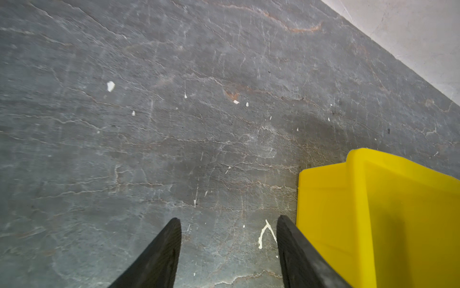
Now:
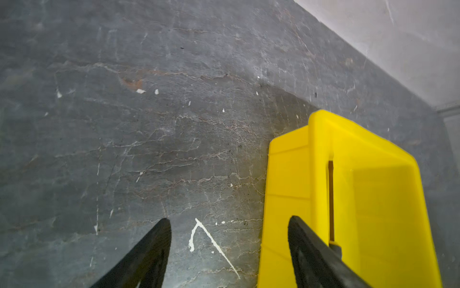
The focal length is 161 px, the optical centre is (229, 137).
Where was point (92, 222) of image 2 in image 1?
[193, 196]
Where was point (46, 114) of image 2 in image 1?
[176, 108]
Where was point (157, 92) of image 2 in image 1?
[247, 104]
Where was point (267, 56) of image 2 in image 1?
[340, 87]
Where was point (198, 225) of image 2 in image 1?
[267, 226]
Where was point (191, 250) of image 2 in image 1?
[259, 247]
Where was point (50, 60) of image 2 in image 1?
[183, 71]
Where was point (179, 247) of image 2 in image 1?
[250, 241]
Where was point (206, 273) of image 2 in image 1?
[270, 274]
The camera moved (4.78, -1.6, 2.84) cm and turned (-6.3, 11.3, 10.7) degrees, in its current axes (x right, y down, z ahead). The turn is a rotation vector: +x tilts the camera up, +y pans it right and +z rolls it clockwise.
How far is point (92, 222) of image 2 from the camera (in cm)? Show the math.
Same point in image 1: (193, 196)
Lens distortion: small, but non-square pixels can throw off triangulation
Estimated depth: about 12.2 cm
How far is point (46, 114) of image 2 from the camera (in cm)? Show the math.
Same point in image 1: (176, 108)
Lens distortion: small
Corrected for the turn = (176, 108) rotated by (6.3, -11.3, -10.7) degrees = (129, 101)
Parallax in x = 129 - 46 = 83 px
Pixels from centre = 129 - 229 = -100 px
Depth = (focal length * move right - pixels from centre * move ahead) / parallax = (161 * 4.78 - (-100) * 2.84) / 83 = (769.58 - (-284)) / 83 = 1053.58 / 83 = 12.7 cm
